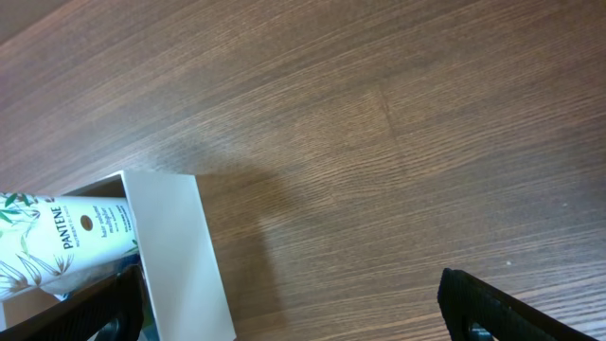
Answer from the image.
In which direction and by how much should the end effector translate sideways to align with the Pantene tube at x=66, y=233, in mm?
158 millimeters left

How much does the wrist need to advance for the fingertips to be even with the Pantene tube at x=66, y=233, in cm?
about 9.5 centimeters

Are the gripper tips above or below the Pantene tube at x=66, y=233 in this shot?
below

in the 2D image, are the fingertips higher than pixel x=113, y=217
no

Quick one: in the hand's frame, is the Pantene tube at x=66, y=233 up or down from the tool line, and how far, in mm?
53 millimeters down

